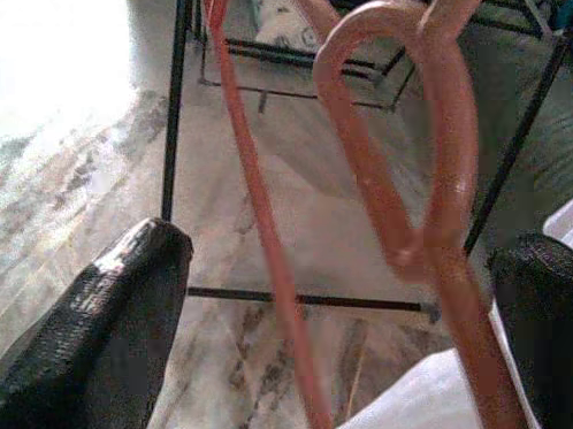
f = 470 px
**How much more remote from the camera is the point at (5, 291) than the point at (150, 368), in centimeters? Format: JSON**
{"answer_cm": 72.1}

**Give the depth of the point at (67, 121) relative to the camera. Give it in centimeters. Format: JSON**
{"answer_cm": 106.5}

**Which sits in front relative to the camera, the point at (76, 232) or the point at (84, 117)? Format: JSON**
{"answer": "point at (76, 232)"}

